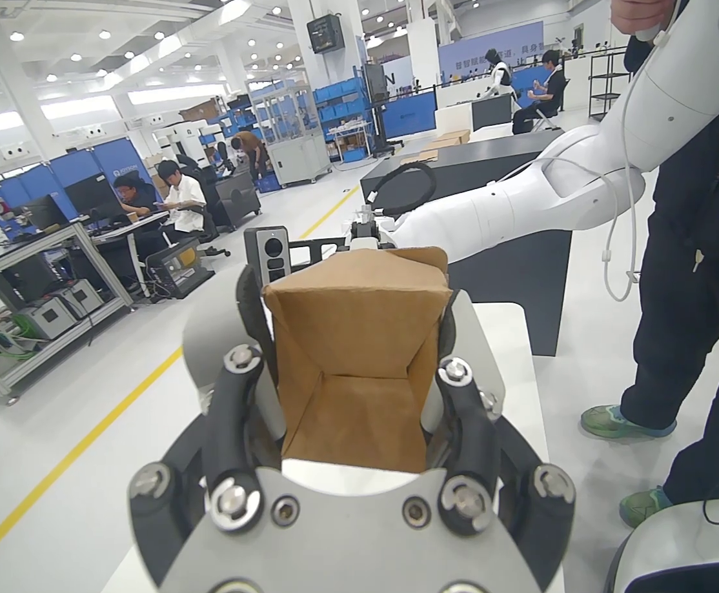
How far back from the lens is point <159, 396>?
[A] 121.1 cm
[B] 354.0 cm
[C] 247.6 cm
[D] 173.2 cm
[D]

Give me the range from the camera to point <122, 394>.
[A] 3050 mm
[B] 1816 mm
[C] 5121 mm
[B]

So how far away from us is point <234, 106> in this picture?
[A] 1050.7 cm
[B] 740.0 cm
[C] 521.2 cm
[C]

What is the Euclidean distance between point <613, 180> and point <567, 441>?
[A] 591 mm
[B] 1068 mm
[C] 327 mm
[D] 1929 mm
[B]

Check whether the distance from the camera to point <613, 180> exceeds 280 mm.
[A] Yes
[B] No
[A]

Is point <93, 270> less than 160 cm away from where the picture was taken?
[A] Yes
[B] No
[B]

